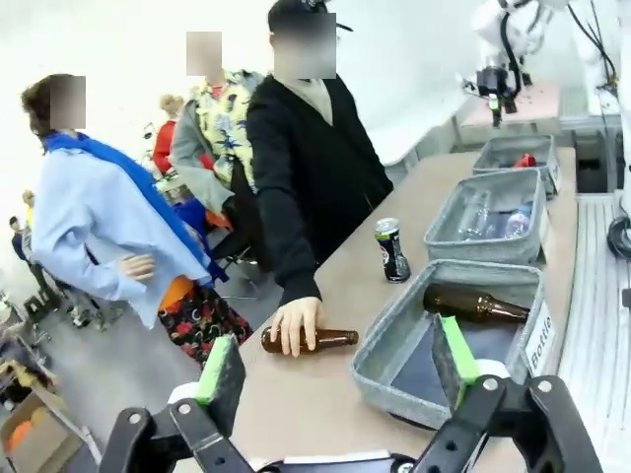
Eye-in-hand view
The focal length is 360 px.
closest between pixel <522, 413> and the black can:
pixel <522, 413>
